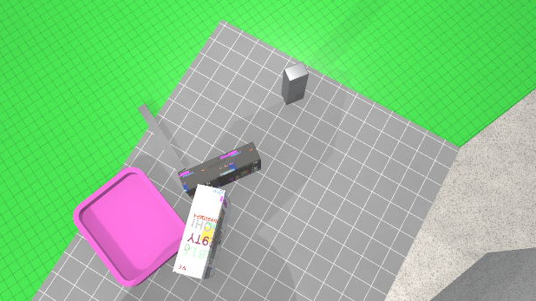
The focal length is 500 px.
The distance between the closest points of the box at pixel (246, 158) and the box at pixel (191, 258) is 1.1cm.
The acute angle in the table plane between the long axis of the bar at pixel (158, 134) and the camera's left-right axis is 57 deg.
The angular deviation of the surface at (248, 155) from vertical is 90 deg.
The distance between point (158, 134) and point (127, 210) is 11.1cm.
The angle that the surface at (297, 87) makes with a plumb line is 0 deg.
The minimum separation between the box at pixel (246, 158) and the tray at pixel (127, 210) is 2.7cm.
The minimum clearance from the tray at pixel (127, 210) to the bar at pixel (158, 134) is 3.5cm.
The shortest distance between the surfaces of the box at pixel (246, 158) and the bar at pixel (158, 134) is 1.7cm.
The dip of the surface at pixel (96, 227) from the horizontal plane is 0 deg.
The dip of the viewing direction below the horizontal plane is 76 deg.
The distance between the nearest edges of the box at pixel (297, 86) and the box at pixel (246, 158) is 8.5cm.
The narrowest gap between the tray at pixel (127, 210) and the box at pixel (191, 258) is 1.1cm.
